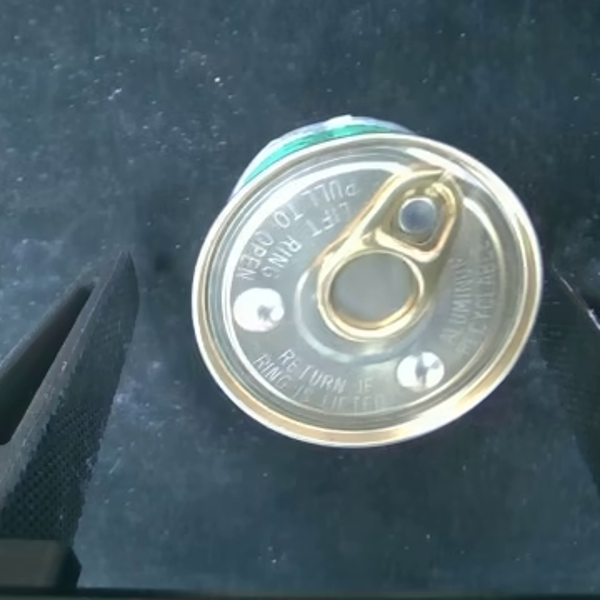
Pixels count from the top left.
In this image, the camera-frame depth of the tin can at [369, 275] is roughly 98 mm.
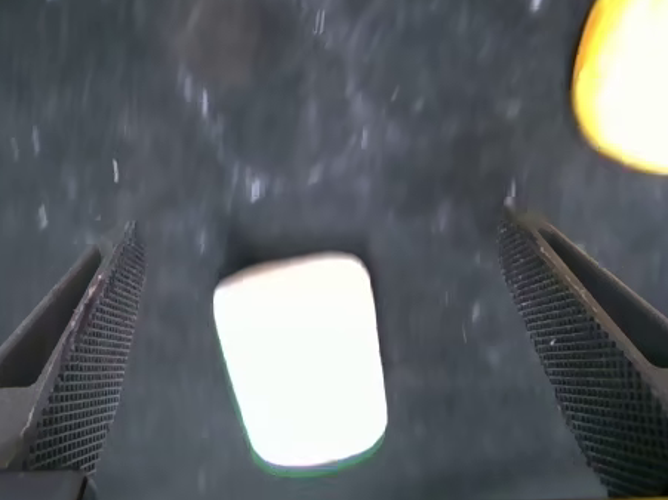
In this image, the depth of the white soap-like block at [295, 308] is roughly 184 mm.
